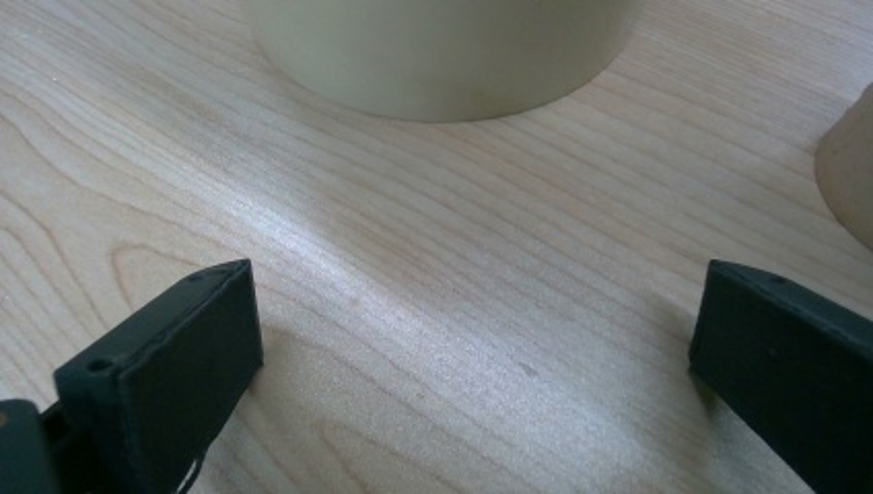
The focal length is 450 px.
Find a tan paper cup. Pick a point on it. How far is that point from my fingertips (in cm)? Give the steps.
Where the fingertips would meet: at (470, 273), depth: about 11.2 cm
Tan paper cup: at (431, 60), depth: about 10.9 cm
Forward = object depth - fingertip depth = 10.9 - 11.2 = -0.3 cm
Right of the fingertips: about -1.0 cm
Down from the fingertips: about -5.2 cm
Distance = sqrt(forward^2 + right^2 + down^2) = sqrt((-0.3)^2 + (-1.0)^2 + (-5.2)^2) = 5.3 cm
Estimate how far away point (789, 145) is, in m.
0.123
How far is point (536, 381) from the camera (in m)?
0.095
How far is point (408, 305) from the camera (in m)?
0.103
